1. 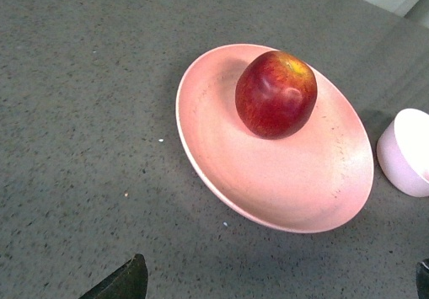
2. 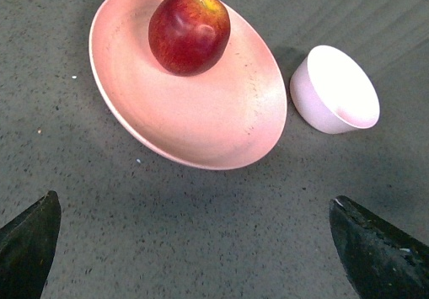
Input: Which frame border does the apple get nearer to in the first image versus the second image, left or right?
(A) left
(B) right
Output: B
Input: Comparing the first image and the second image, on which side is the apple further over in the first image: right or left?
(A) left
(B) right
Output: B
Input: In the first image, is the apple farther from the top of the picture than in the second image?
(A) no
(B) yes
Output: B
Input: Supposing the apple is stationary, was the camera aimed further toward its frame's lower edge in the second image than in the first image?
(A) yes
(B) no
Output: A
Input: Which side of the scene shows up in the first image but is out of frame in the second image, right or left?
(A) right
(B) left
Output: B
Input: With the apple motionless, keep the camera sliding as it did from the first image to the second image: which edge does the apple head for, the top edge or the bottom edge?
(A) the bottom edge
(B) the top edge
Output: B
